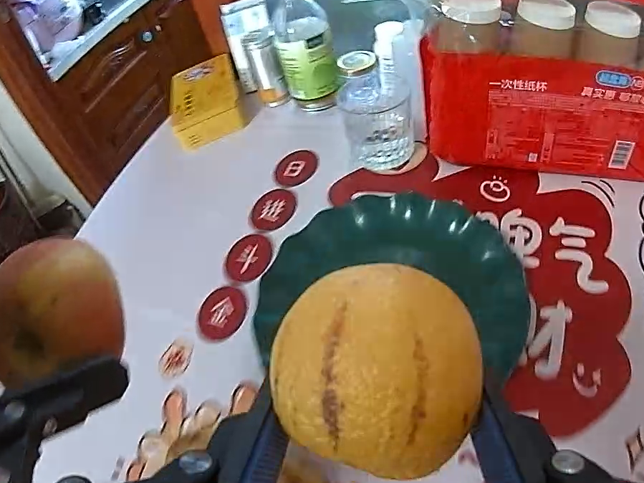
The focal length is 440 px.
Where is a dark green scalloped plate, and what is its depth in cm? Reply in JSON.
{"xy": [435, 237], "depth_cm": 41.5}
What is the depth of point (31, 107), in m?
0.880
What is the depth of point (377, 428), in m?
0.089
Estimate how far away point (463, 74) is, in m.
0.375
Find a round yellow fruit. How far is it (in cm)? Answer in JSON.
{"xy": [376, 357], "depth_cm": 9.0}
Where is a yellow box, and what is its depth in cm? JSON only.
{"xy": [193, 137], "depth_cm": 56.5}
